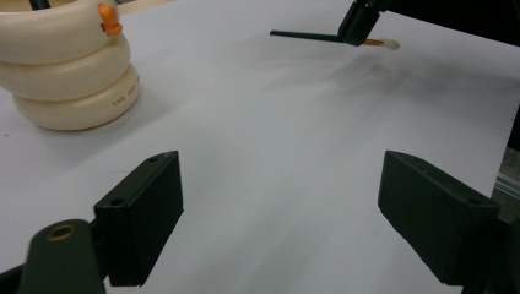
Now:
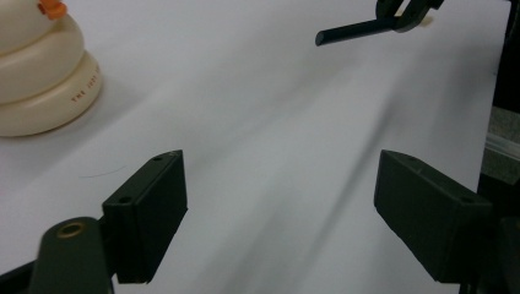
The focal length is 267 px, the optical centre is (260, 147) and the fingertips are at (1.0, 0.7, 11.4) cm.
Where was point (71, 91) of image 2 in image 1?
[113, 96]
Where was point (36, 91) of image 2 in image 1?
[85, 93]
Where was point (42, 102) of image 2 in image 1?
[88, 103]
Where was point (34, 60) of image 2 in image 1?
[89, 68]
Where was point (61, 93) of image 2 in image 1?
[105, 97]
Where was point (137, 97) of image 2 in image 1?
[169, 106]
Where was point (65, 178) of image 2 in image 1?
[97, 170]
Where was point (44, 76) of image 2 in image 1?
[94, 82]
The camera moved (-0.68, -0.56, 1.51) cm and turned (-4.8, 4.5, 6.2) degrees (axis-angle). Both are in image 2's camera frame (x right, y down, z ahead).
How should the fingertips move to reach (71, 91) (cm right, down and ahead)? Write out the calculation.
Same point in image 1: (113, 96)
Lens distortion: small
With the camera's turn undone = (113, 96) rotated by (4.8, -4.5, -6.2) degrees = (75, 88)
Disparity in x = 75 - 71 = 4 px, too small to triangulate
Estimated depth ≈ 19.9 cm
Right of the camera = (x - centre x) * depth / focal length = (71 - 260) * 19.9 / 267 = -14.1 cm
Down from the camera = (y - centre y) * depth / focal length = (91 - 147) * 19.9 / 267 = -4.2 cm
From the fingertips = (right, down, depth) - fingertips = (-14.1, -4.2, 19.9) - (1.0, 0.7, 11.4) = (-15.1, -4.9, 8.5) cm
Between the fingers? no
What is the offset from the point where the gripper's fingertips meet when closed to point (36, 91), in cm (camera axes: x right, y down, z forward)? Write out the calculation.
Same point in image 1: (85, 93)
Lens distortion: small
With the camera's turn undone = (85, 93) rotated by (4.8, -4.5, -6.2) degrees = (43, 87)
Disparity in x = 43 - 36 = 7 px, too small to triangulate
Estimated depth ≈ 18.0 cm
Right of the camera ≈ -15.3 cm
Down from the camera ≈ -3.8 cm
From the fingertips = (right, down, depth) - fingertips = (-15.3, -3.8, 18.0) - (1.0, 0.7, 11.4) = (-16.3, -4.5, 6.6) cm
Between the fingers? no
